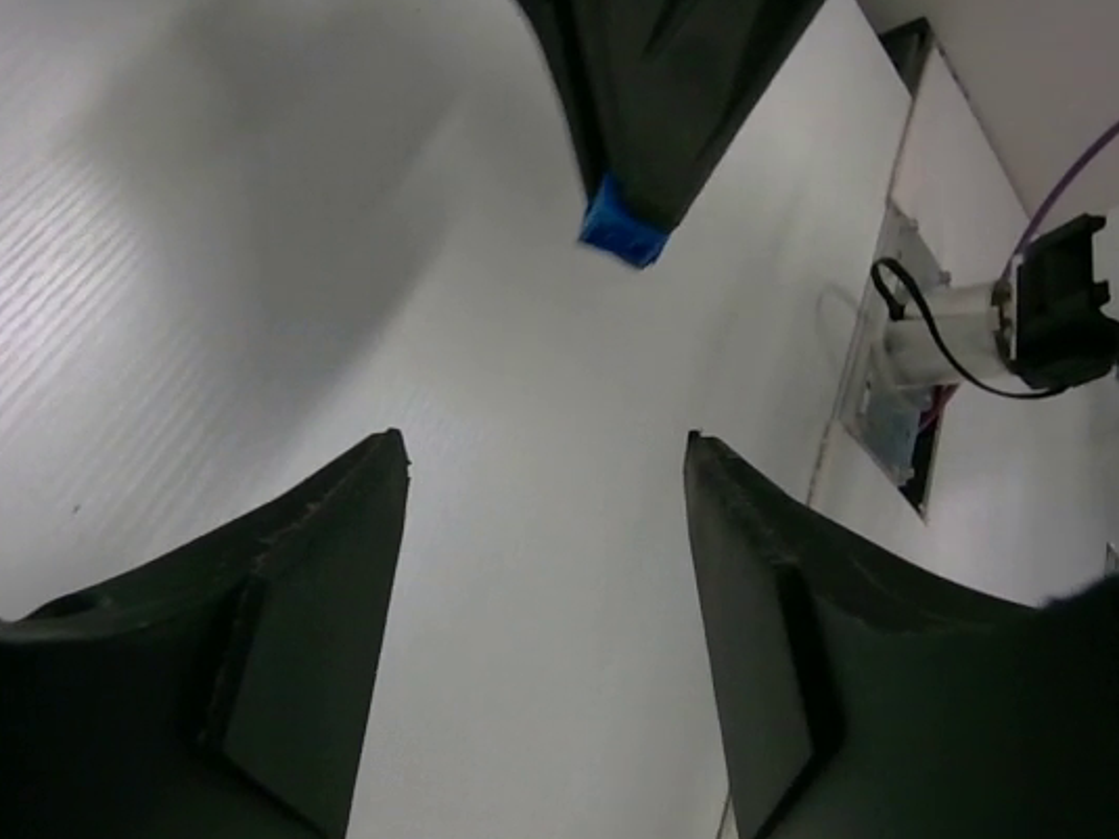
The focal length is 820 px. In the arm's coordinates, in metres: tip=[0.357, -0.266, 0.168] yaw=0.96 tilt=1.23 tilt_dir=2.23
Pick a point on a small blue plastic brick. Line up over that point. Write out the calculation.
Small blue plastic brick: at (609, 227)
Going straight down, the gripper lands at: (241, 504)
Offset right in the image ≈ 0.010 m
Offset up in the image ≈ 0.045 m
Image right, in the arm's axes = (cos(yaw), sin(yaw)) = (cos(0.96), sin(0.96)) = (0.574, 0.819)
Image up, in the arm's axes = (-sin(yaw), cos(yaw)) = (-0.819, 0.574)
Move = offset right × image right + offset up × image up = 0.010 × (0.574, 0.819) + 0.045 × (-0.819, 0.574) = (-0.031, 0.034) m
Goal = tip + move = (0.357, -0.266) + (-0.031, 0.034) = (0.326, -0.232) m
Distance to move = √((-0.031)² + 0.034²) = 0.046 m
Already lined up (within 0.02 m)? 0.046 ≥ 0.02, so no
